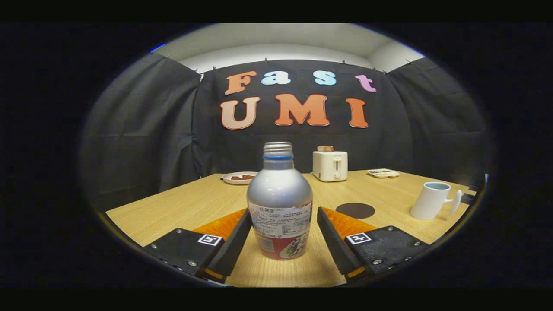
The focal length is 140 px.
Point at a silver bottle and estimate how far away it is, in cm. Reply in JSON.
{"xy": [279, 195], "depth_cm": 12.0}
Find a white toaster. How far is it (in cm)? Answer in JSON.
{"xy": [329, 161], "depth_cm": 56.1}
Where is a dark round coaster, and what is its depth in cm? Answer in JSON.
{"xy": [360, 211], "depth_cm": 28.1}
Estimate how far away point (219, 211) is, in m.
0.314
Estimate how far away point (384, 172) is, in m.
0.603
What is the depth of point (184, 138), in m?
0.852
